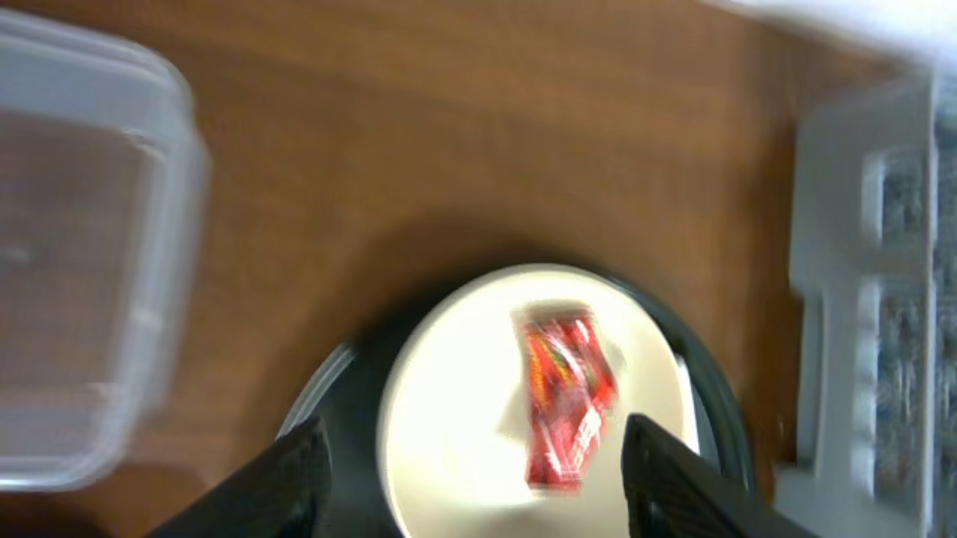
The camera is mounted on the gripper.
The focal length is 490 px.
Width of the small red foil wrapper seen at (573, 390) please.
Approximately 6 centimeters.

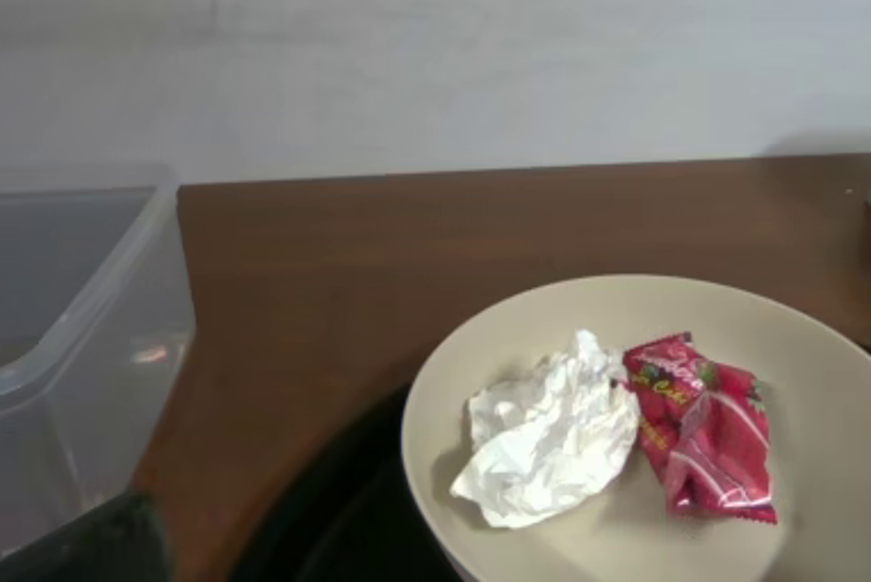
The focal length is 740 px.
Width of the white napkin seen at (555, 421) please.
Approximately 5 centimeters.

